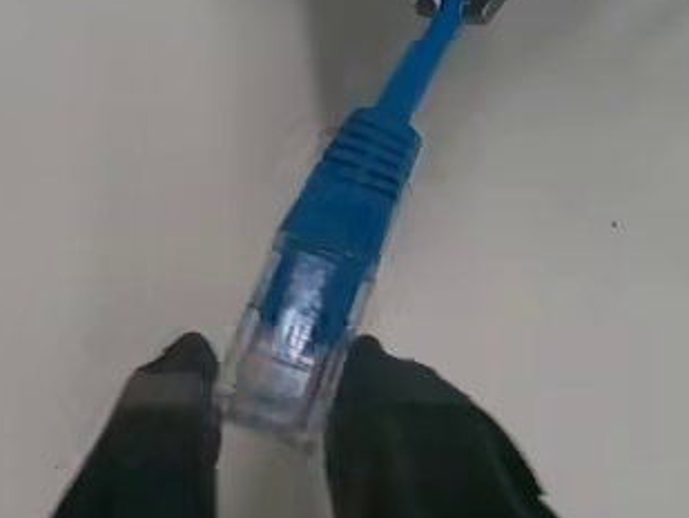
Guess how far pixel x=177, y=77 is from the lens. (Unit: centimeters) about 19.2 centimeters
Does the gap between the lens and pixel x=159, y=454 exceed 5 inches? no
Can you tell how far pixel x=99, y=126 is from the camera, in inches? about 7.4 inches
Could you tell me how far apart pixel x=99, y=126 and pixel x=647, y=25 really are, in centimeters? about 11.3 centimeters
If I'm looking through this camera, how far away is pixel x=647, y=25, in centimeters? about 18.7 centimeters
